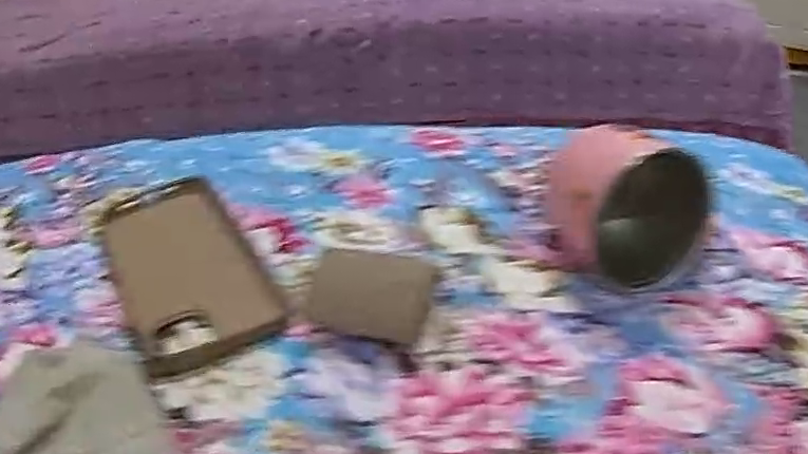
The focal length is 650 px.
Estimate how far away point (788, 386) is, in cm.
24.8
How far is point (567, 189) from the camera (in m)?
0.311
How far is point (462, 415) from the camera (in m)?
0.258
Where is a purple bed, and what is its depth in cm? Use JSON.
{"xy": [274, 24], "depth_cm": 93.0}
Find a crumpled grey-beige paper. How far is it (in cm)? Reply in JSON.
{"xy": [62, 413], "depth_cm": 24.0}
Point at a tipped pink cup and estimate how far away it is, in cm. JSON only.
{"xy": [634, 207], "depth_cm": 33.6}
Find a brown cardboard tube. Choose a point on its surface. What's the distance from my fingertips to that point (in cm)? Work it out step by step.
Where the fingertips would meet: pixel (380, 442), depth ≈ 13.1 cm
Brown cardboard tube: pixel (369, 296), depth ≈ 28.9 cm
Forward = object depth - fingertip depth = 28.9 - 13.1 = 15.8 cm
Right of the fingertips ≈ -0.5 cm
Down from the fingertips ≈ -2.5 cm
Straight-line distance = sqrt(forward^2 + right^2 + down^2) = sqrt(15.8^2 + (-0.5)^2 + (-2.5)^2) = 16.0 cm
